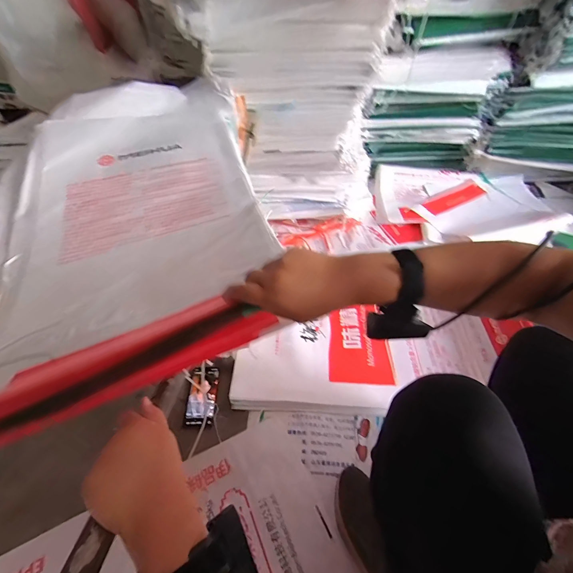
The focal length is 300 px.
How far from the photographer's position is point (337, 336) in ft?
3.094

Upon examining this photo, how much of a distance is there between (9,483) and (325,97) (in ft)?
4.530

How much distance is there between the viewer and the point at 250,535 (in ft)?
2.034

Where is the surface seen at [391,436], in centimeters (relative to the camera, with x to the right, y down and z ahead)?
(13.5, 19.3, 38.3)

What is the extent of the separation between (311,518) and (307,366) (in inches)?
13.84

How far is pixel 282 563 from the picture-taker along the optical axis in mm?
587

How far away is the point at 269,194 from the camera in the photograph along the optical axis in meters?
1.255

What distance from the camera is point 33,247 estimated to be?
2.162 feet

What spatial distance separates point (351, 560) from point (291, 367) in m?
0.425

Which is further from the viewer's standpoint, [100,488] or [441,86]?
[441,86]

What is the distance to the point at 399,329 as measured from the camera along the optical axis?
1.133 feet

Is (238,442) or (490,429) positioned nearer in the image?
(490,429)

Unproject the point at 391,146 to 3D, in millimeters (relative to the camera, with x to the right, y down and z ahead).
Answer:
(538, -718, 1520)

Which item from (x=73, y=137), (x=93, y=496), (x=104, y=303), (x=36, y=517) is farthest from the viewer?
(x=73, y=137)

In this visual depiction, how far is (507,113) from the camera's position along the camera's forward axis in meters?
1.386

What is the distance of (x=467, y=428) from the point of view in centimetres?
34.8

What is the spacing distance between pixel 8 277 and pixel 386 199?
1.427 meters

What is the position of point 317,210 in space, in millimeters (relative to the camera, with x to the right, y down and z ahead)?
(131, -325, 1275)

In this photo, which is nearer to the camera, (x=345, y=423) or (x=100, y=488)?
(x=100, y=488)

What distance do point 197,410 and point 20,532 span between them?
417mm

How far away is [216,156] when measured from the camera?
2.700 feet

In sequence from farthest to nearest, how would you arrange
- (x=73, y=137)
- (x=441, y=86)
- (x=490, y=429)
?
(x=441, y=86) → (x=73, y=137) → (x=490, y=429)

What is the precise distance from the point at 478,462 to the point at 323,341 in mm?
595
